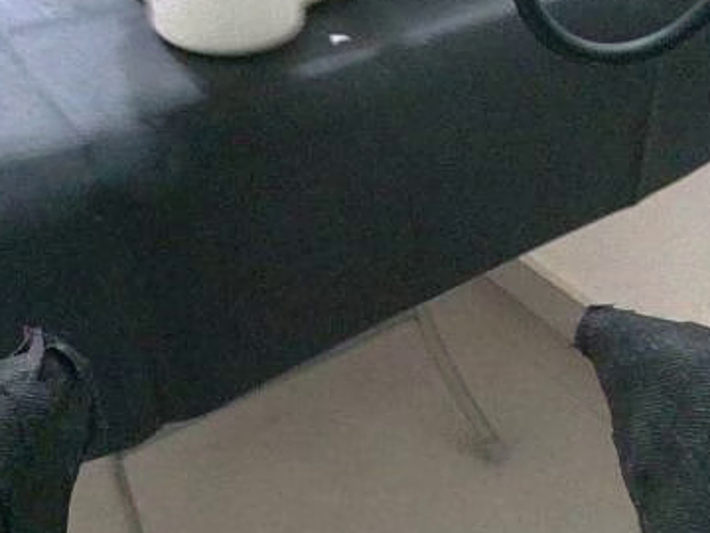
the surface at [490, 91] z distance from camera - 31 cm
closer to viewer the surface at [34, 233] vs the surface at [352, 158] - The surface at [34, 233]
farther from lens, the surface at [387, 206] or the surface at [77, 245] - The surface at [387, 206]
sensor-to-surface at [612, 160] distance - 38 cm
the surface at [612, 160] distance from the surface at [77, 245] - 25 cm
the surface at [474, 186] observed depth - 33 cm
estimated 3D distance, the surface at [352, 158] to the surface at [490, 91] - 6 cm
